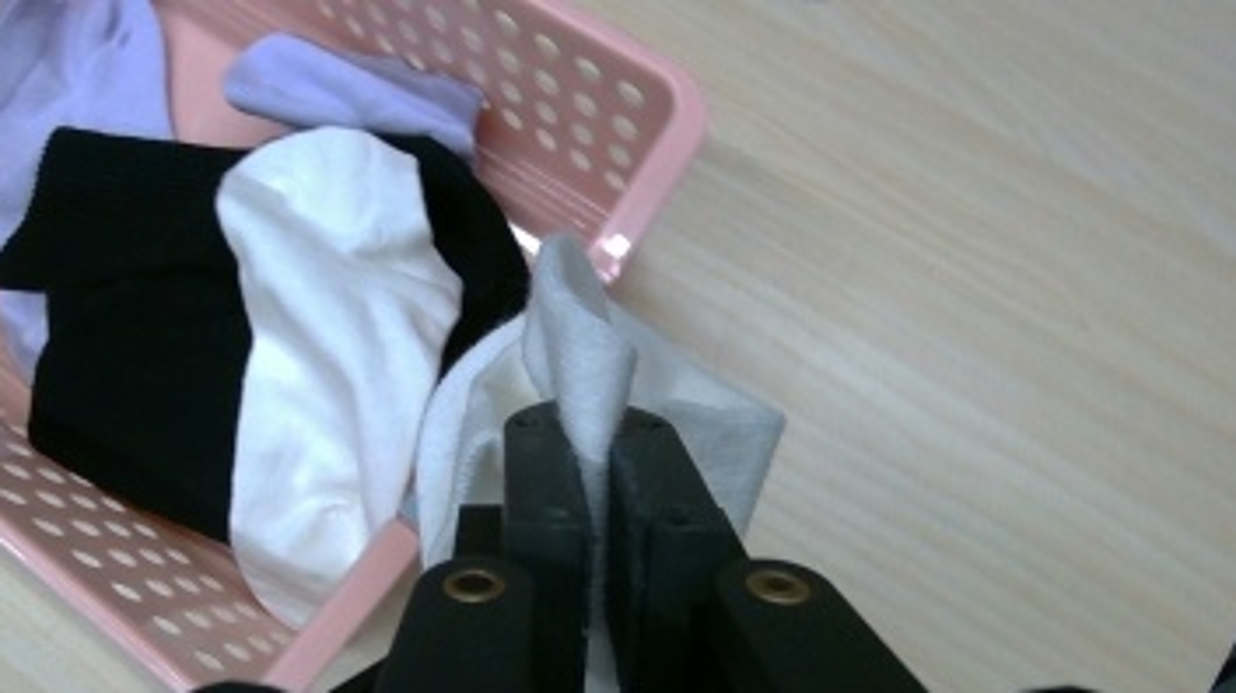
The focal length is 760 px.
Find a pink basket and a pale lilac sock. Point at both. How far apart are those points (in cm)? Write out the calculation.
Pink basket: pixel (593, 117), depth: about 24.7 cm
Pale lilac sock: pixel (309, 85), depth: about 28.1 cm
Difference across the image: about 10.5 cm
Depth difference = 28.1 - 24.7 = 3.4 cm
Straight-line distance = sqrt(difference across the image^2 + depth difference^2) = sqrt(10.5^2 + 3.4^2) = 11.0 cm
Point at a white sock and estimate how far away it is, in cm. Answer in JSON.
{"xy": [351, 288], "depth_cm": 24.2}
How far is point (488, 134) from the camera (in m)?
0.291
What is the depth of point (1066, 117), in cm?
29.0
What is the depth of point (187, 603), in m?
0.223
